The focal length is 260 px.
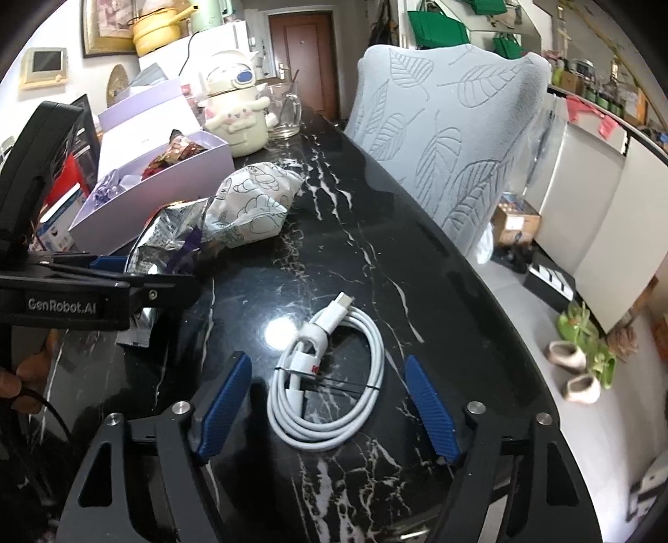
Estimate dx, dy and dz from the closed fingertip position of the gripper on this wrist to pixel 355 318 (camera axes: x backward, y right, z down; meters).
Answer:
(-0.009, 0.013, -0.019)

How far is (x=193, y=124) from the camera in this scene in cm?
37.1

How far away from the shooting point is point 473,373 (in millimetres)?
115

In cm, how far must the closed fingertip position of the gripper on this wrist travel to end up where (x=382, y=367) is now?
2.7

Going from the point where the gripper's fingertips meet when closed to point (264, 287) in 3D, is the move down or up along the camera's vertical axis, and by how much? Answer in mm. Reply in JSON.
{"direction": "up", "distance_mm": 35}

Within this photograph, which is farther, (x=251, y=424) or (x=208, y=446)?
(x=251, y=424)

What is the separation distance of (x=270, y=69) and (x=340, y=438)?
3.879 m

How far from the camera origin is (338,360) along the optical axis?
12.9 centimetres

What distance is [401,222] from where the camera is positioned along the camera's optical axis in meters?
0.208

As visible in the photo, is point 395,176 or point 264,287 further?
point 395,176

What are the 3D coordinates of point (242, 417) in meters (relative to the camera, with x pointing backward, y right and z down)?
(-0.110, -0.042, 0.065)

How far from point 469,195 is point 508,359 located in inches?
8.70

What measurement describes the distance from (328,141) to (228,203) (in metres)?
0.280

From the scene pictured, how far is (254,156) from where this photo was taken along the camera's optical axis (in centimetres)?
36.1

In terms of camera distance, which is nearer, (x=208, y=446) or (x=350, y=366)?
(x=208, y=446)

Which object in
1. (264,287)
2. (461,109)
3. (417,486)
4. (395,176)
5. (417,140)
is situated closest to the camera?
(417,486)

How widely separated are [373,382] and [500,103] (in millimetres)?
311

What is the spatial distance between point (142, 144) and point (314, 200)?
15.64 inches

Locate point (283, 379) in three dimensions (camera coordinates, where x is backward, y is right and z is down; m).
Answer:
(-0.116, -0.022, 0.045)

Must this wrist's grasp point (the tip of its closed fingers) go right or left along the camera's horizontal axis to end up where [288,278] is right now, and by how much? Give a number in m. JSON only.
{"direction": "left", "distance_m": 0.028}

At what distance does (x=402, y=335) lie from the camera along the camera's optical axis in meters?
0.136

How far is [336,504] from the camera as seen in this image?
7.9cm

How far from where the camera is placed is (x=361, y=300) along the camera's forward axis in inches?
6.06

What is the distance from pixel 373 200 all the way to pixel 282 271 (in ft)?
0.389

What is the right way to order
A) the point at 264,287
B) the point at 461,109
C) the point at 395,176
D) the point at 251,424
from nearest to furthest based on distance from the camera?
the point at 251,424 < the point at 264,287 < the point at 461,109 < the point at 395,176

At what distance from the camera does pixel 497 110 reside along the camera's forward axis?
19.4cm

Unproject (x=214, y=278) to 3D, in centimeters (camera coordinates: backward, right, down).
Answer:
(-17.7, -8.4, -0.5)
